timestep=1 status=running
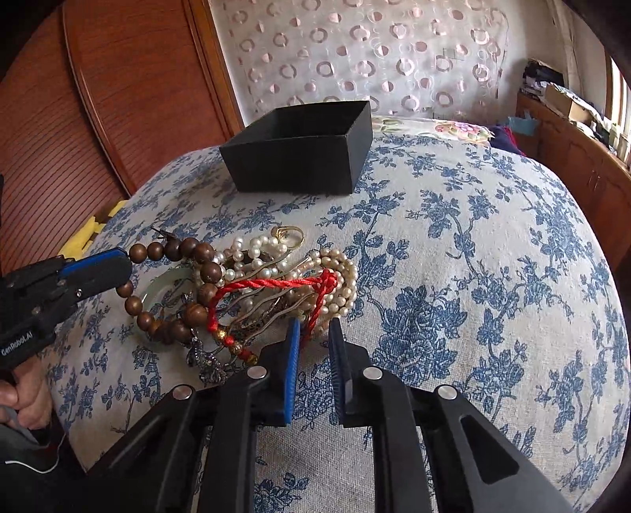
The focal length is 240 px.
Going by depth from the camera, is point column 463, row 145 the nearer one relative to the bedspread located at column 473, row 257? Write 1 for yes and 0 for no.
0
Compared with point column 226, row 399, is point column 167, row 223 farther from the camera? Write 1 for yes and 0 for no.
1
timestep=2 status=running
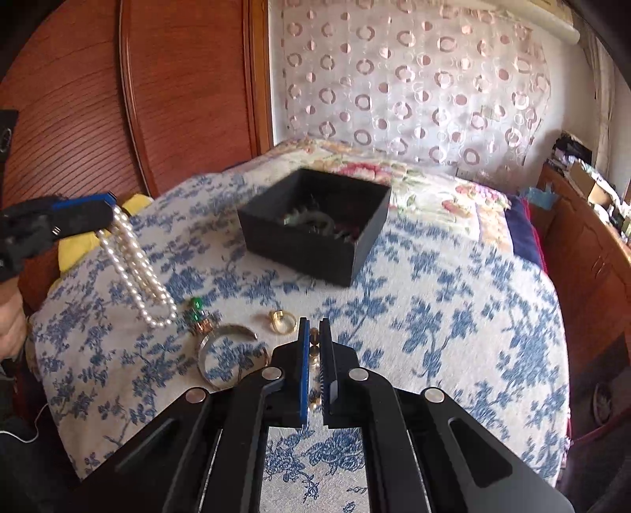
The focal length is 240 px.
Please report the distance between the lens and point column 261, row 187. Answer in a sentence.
The estimated depth of point column 261, row 187 from the camera is 39.0cm.
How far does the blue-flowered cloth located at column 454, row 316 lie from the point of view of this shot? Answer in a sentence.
In camera coordinates, the blue-flowered cloth located at column 454, row 316 has a depth of 20.4cm.
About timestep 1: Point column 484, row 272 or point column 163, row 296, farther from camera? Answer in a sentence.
Depth comparison of point column 484, row 272 and point column 163, row 296: the farther is point column 163, row 296.
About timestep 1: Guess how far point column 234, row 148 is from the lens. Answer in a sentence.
The camera is separated from point column 234, row 148 by 20.0cm.
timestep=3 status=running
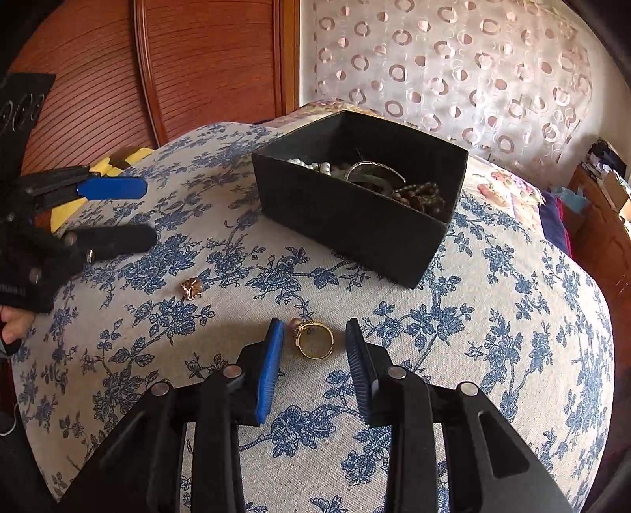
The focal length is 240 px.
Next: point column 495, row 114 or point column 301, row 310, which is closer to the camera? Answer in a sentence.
Point column 495, row 114 and point column 301, row 310 differ in depth, and the closer of them is point column 301, row 310.
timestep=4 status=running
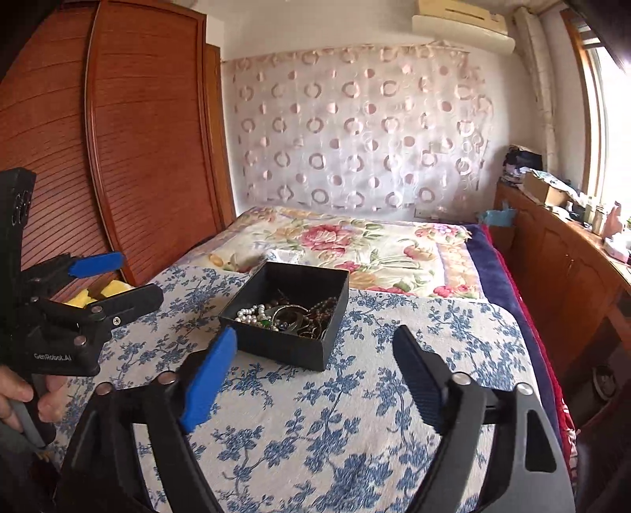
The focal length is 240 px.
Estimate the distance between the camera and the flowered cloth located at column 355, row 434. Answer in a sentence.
The flowered cloth located at column 355, row 434 lies at roughly 18.8cm from the camera.
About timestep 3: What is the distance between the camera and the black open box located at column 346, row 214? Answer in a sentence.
Looking through the camera, the black open box located at column 346, row 214 is about 13.4cm away.
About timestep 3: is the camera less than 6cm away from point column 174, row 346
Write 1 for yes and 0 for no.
0
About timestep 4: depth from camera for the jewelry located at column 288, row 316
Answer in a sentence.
Relative to the camera, the jewelry located at column 288, row 316 sits at a depth of 32.5cm.
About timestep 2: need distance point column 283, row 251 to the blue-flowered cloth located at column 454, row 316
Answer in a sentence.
The segment joining point column 283, row 251 and the blue-flowered cloth located at column 454, row 316 has a length of 18.1cm.
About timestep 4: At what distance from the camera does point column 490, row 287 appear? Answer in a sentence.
Along the camera's viewing axis, point column 490, row 287 is 77.6cm out.
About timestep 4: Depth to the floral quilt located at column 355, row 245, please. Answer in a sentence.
The floral quilt located at column 355, row 245 appears at a camera distance of 114.1cm.
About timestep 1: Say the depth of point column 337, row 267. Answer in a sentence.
Point column 337, row 267 appears at a camera distance of 15.1cm.
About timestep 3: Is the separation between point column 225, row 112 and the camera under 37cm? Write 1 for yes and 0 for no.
0
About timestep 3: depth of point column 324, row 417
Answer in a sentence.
The distance from the camera to point column 324, row 417 is 10.2cm.
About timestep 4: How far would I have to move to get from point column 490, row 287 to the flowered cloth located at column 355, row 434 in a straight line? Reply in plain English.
Straight-line distance, point column 490, row 287 to the flowered cloth located at column 355, row 434: 88.5cm.
